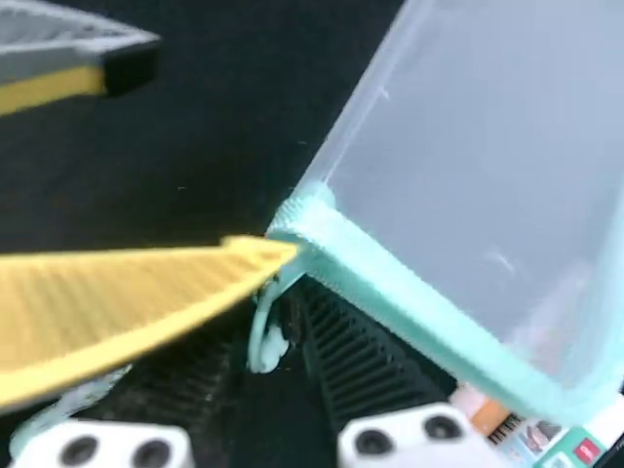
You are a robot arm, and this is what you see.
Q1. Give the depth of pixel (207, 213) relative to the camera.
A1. 19.3 centimetres

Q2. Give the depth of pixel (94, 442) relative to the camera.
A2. 7.3 centimetres

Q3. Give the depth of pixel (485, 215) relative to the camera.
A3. 21.2 centimetres

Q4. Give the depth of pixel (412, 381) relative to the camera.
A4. 8.8 centimetres

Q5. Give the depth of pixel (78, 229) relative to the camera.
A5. 18.9 centimetres

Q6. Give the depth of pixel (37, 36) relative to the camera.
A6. 9.9 centimetres

